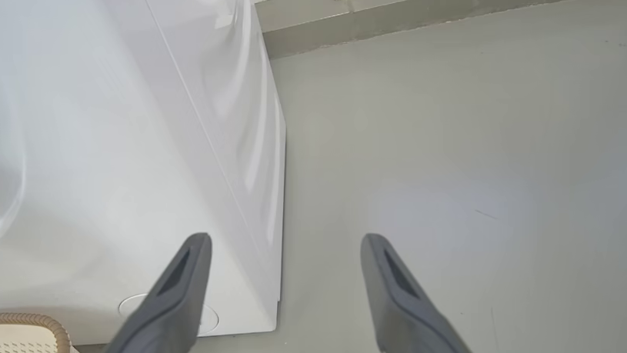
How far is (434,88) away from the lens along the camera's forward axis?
69.2 centimetres

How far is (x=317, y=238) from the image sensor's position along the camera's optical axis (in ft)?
1.674

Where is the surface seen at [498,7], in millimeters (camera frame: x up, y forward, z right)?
(350, 828, 381)

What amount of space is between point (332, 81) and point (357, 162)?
24.2 centimetres

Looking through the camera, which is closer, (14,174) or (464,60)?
(14,174)

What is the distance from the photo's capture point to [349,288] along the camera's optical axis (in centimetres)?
44.9

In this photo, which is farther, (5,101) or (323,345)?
(323,345)

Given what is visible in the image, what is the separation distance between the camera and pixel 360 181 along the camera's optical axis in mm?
573

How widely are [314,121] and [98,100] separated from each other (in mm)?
512

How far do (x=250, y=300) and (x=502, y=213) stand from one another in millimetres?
331

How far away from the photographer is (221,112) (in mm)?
311

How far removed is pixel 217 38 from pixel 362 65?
0.501 metres

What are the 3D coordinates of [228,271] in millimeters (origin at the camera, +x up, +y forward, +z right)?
(-80, 312, -71)

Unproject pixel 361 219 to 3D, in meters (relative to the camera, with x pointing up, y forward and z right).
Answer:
(-0.059, 0.521, 0.063)

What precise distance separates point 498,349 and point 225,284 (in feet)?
0.883

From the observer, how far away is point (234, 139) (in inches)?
13.33

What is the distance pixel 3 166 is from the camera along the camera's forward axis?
24.0cm

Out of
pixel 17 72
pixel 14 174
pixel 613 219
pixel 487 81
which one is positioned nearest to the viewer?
pixel 17 72

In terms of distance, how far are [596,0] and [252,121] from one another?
0.781 m

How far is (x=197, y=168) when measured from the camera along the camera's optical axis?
0.246 meters

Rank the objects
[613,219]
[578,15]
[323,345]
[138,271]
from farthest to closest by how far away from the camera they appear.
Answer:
[578,15] > [613,219] > [323,345] > [138,271]

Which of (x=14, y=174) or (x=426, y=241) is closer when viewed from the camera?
(x=14, y=174)

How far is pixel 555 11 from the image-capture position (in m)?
0.794
